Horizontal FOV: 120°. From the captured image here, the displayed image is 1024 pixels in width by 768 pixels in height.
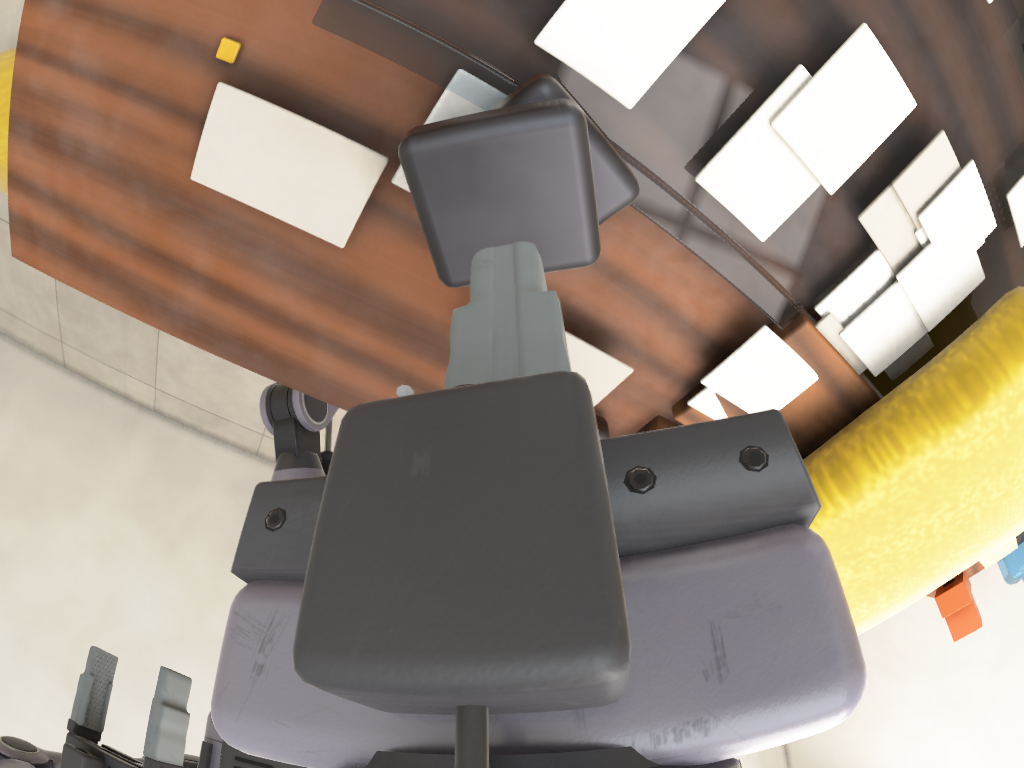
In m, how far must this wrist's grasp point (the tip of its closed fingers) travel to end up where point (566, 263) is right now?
0.06

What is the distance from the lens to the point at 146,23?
156 millimetres

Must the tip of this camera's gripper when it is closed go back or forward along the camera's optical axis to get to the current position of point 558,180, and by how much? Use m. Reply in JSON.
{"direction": "forward", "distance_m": 0.024}

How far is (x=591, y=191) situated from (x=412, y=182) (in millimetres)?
71

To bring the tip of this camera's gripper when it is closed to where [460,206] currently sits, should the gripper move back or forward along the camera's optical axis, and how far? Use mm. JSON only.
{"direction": "forward", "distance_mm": 32}

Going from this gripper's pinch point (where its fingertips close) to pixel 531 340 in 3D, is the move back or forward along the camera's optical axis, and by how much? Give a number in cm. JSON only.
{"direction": "back", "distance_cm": 4.5}

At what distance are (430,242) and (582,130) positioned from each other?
7.8 centimetres

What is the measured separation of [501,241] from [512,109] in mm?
55

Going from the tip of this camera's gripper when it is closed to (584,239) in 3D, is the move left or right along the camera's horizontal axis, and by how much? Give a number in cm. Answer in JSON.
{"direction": "right", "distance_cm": 3.0}

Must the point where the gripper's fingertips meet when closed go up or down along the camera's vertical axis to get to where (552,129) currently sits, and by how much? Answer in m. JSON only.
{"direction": "up", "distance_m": 0.061}

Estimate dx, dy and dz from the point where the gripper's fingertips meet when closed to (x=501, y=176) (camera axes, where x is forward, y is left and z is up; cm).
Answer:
(2.3, 0.4, 4.7)

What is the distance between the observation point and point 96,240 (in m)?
0.24

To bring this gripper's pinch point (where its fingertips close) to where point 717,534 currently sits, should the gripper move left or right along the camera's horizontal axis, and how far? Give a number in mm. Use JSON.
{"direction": "right", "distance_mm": 28}

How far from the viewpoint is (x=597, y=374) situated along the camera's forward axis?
1.032 feet

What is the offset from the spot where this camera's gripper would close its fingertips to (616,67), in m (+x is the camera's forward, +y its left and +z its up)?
(0.027, -0.046, 0.106)

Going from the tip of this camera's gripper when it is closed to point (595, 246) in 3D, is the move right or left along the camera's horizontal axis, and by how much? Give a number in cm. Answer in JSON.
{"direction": "right", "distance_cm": 3.6}

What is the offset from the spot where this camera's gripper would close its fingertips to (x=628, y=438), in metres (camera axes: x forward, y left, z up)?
(-0.081, -0.018, -0.041)

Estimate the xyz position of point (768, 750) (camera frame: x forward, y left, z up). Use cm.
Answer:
(211.2, -156.8, -224.0)

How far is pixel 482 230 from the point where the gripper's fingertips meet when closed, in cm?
5.1

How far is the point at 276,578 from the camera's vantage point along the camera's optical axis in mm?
70
